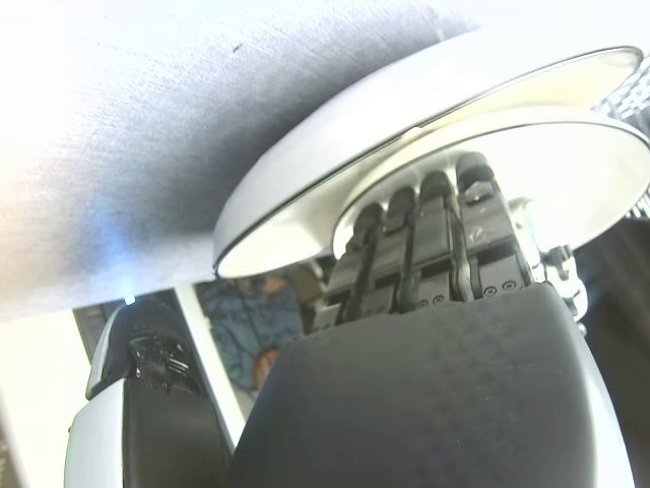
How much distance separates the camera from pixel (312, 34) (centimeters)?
9.4
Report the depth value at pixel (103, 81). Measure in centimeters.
8.2
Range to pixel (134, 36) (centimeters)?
7.4
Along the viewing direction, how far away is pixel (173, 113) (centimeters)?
10.1
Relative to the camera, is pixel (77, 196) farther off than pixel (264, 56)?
yes
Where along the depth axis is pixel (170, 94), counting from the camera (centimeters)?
9.4
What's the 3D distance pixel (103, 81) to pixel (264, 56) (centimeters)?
4.2
